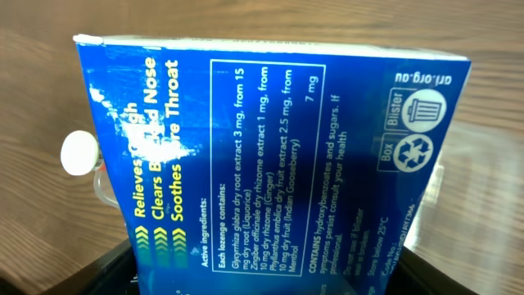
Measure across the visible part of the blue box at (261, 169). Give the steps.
Real size ≈ 7.4 cm
Edge pixels: (107, 164), (429, 176)
Size in the image = √((429 − 107)² + (176 − 164)²) = 322 px
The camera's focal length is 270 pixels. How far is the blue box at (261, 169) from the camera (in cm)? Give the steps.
Distance from the camera = focal length × real size / size in the image = 270 × 7.4 / 322 = 6.2 cm
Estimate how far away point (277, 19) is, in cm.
32.1
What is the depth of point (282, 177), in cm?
6.1
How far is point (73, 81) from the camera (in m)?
0.40
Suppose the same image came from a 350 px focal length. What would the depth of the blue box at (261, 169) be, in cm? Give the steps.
Distance from the camera = focal length × real size / size in the image = 350 × 7.4 / 322 = 8.0 cm
